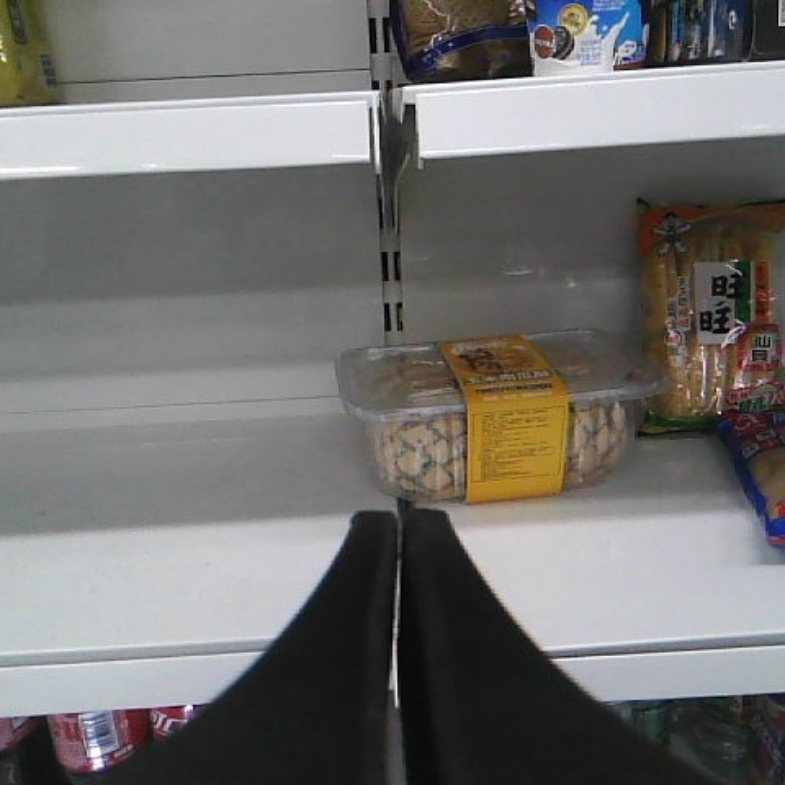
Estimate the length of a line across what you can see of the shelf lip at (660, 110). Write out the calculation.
Physical span ≈ 3.1 cm
Edges: (658, 70), (663, 143)
Span in the image = sqrt((663 - 658)^2 + (143 - 70)^2) = 73 px
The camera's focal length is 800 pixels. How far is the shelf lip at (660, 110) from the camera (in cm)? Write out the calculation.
Distance = focal length * physical span / span in the image = 800 * 3.1 / 73 = 34.0 cm
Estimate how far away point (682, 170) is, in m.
0.721
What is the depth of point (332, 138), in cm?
36.5
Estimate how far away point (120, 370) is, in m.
0.780
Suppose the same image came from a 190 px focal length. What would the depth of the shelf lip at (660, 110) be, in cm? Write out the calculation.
Distance = focal length * physical span / span in the image = 190 * 3.1 / 73 = 8.1 cm
